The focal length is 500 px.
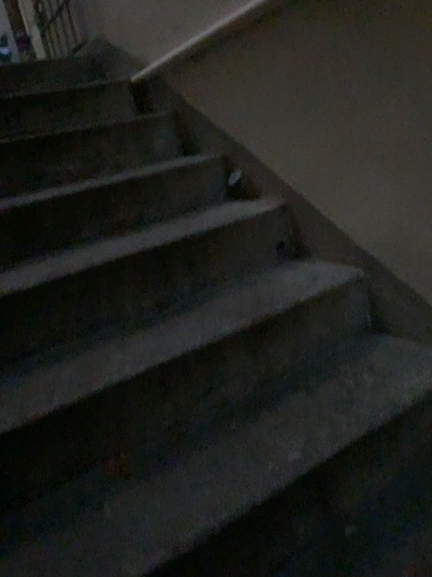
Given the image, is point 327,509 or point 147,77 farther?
point 147,77

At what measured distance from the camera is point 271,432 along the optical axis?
1106mm

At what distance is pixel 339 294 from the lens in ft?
4.58

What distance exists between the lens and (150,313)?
1.39 m

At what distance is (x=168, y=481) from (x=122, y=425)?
176mm

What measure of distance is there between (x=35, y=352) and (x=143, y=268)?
367mm

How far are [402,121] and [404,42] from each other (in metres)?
0.17

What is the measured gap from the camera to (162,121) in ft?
6.78

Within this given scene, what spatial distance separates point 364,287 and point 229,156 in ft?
2.42

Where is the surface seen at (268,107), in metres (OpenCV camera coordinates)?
(0.17, -0.57, 1.57)

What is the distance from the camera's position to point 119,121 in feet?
6.64

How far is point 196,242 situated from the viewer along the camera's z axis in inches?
59.2

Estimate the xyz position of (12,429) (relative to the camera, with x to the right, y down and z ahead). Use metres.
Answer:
(-0.41, 0.28, 1.00)

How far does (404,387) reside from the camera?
45.1 inches

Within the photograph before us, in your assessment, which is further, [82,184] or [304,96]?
[82,184]

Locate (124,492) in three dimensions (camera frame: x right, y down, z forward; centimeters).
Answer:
(-18, 40, 98)

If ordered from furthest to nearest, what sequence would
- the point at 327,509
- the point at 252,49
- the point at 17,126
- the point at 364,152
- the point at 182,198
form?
the point at 17,126
the point at 182,198
the point at 252,49
the point at 364,152
the point at 327,509

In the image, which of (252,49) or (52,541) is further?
(252,49)

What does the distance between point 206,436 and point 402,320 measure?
2.05ft

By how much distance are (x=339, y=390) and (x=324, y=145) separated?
2.24 ft

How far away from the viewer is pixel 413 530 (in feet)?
3.30

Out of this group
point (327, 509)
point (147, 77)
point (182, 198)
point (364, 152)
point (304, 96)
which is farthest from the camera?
point (147, 77)

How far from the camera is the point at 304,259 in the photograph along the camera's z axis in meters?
1.62
